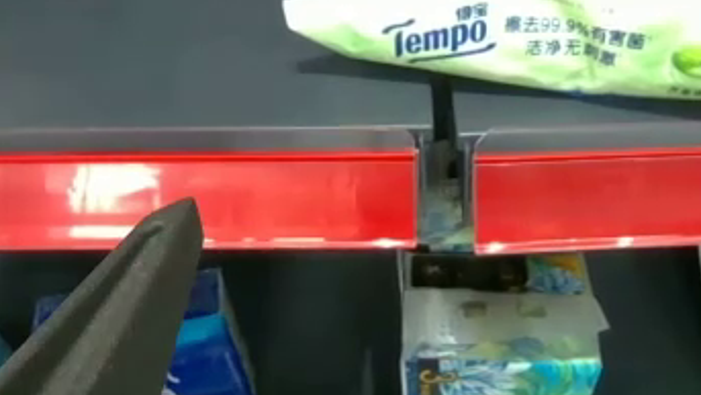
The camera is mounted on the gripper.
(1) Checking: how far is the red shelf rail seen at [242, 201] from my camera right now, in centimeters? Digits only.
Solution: 26.9
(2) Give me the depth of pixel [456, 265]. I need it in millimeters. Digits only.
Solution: 491
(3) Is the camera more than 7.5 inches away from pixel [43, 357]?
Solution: No
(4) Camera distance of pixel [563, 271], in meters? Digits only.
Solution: 0.478
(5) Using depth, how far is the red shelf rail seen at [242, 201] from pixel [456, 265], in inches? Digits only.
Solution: 10.2
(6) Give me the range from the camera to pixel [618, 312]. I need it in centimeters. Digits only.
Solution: 67.3
